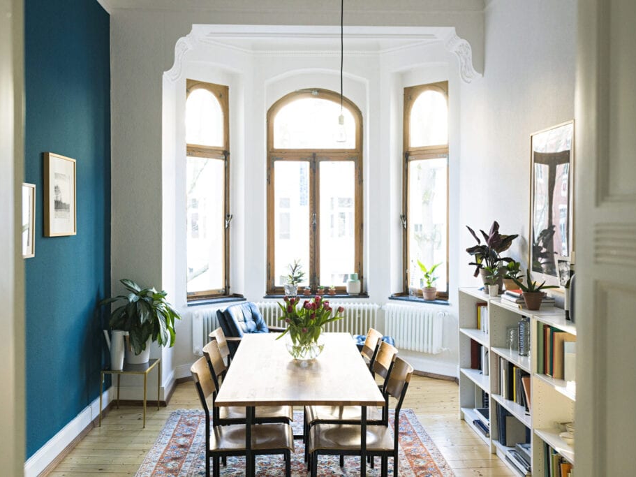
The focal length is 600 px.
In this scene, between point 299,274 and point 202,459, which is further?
point 299,274

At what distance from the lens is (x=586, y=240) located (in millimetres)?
1538

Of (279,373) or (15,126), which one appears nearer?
(15,126)

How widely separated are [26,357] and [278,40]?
176 inches

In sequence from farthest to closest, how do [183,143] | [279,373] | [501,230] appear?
1. [183,143]
2. [501,230]
3. [279,373]

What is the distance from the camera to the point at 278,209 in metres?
7.33

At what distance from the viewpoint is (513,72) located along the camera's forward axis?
16.0ft

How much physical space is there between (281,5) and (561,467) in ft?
14.7

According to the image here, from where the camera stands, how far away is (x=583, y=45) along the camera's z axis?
1.54 m

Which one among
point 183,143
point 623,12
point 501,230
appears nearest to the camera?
point 623,12

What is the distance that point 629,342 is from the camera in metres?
1.33

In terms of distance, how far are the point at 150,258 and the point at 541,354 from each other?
3596 mm

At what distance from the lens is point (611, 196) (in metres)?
1.42

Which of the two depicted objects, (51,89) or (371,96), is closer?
(51,89)

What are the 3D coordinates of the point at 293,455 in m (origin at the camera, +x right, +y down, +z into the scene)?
(-0.18, 1.61, 4.45)

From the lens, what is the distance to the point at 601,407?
1.45 meters

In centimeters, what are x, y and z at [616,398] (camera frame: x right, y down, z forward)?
(70, 37, 139)

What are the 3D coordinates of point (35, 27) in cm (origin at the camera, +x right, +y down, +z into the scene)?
(-184, -137, 396)

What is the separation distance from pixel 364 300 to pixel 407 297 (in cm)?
51

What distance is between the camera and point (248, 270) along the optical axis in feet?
23.4

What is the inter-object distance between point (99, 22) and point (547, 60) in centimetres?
379

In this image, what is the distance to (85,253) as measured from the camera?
5.04 meters

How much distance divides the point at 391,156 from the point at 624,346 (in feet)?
19.1
